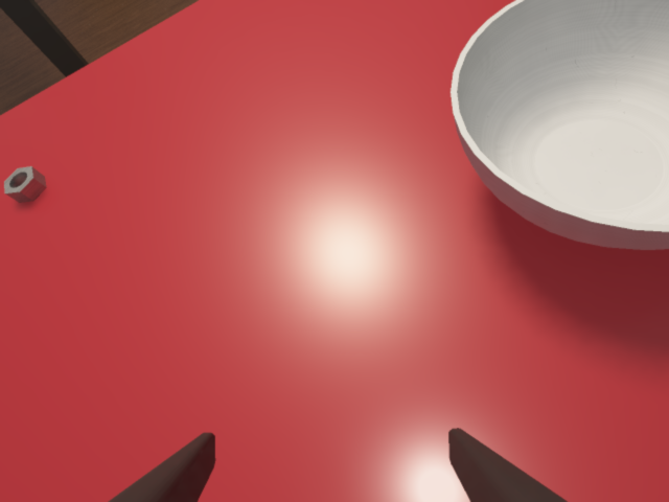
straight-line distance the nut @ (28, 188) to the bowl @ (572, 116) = 40.4 cm
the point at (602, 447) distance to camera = 18.4 cm
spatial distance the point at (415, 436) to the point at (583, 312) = 10.4 cm
